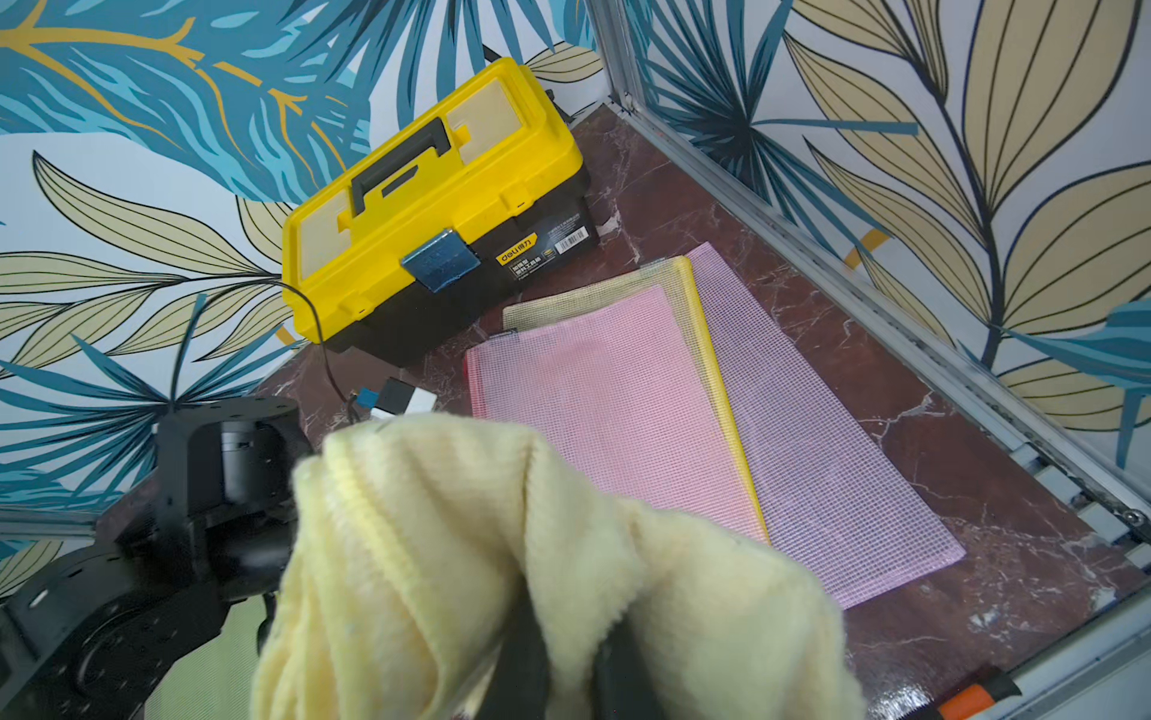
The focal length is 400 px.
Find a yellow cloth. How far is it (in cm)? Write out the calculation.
Pixel: (445, 506)
Edges: (288, 567), (800, 567)
Apparent size = 800 − 288 = 512 px
Actual size ≈ 11.5 cm
Depth = focal length × actual size / apparent size = 400 × 11.5 / 512 = 9.0 cm
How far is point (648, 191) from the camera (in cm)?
54.2
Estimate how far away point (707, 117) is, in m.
0.52
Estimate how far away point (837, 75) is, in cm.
31.6
